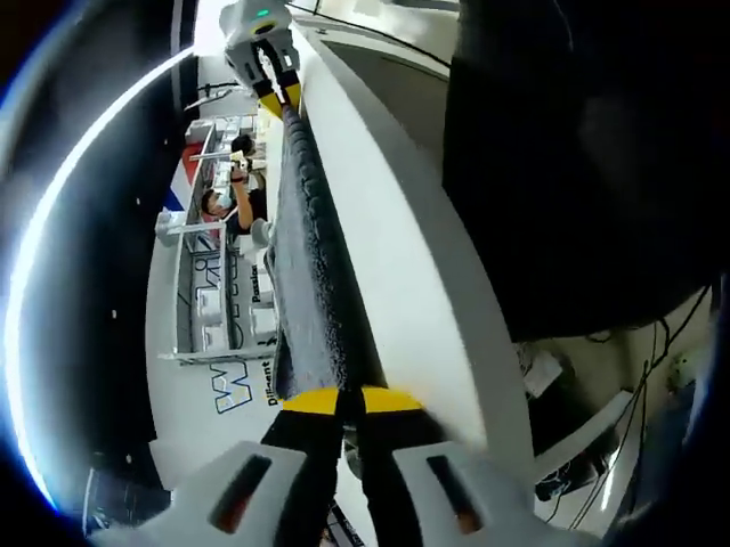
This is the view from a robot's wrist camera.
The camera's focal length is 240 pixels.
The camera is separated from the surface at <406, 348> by 0.092 meters.
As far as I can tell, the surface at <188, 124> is 3.443 meters from the camera.
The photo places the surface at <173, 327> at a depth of 1.827 meters.
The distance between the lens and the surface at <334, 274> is 0.139 meters.
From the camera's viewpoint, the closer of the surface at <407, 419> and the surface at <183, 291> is the surface at <407, 419>.
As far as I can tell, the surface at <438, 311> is 0.076 meters from the camera.
